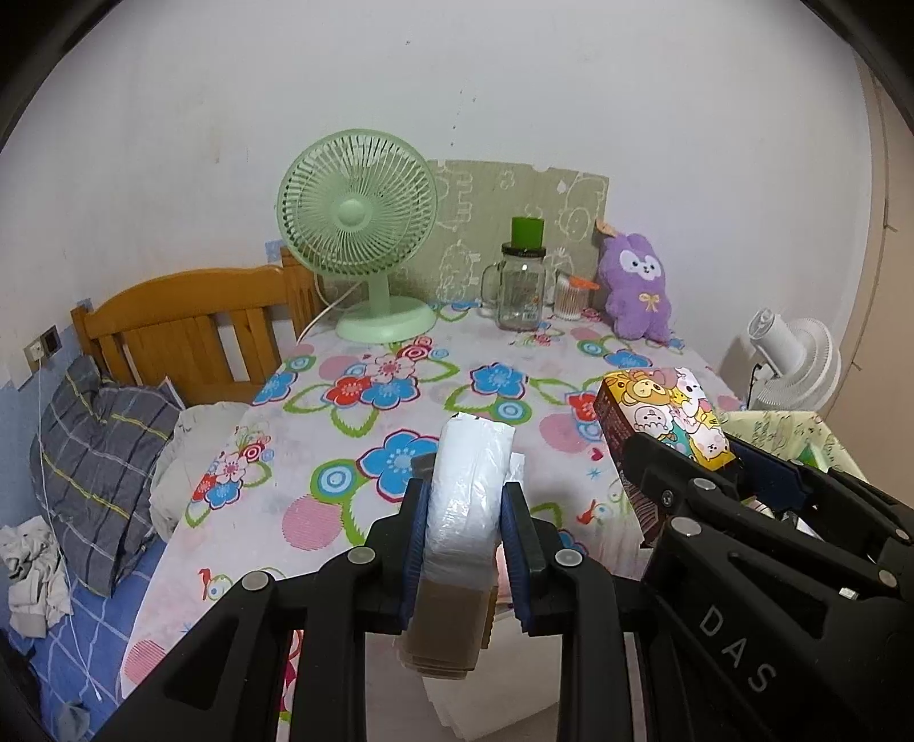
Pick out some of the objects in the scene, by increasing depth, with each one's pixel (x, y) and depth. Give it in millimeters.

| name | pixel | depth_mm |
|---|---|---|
| cartoon animal box | [669, 405] | 127 |
| green fan | [358, 204] | 368 |
| purple plush toy | [638, 304] | 540 |
| glass mason jar | [516, 305] | 542 |
| cotton swab container | [572, 294] | 592 |

